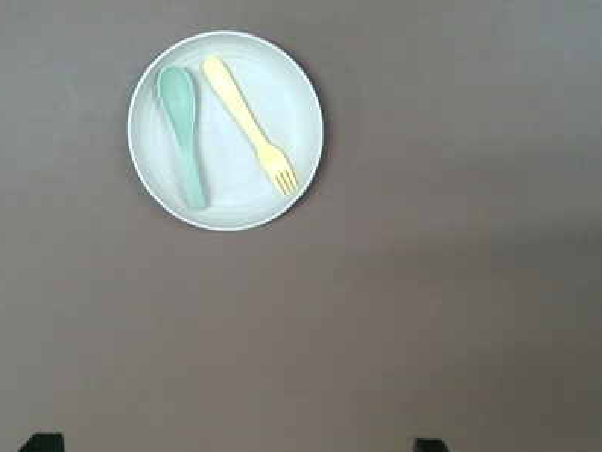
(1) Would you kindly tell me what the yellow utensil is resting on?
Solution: A white plate.
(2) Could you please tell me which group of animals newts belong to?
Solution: Newts are amphibians.
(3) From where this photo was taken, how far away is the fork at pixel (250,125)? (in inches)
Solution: 24.2
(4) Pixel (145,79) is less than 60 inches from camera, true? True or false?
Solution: true
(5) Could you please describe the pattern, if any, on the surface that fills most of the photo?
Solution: It is a plain greyish-brown surface with no clear pattern, only some soft shading.
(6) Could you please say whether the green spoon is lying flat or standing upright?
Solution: Lying flat.
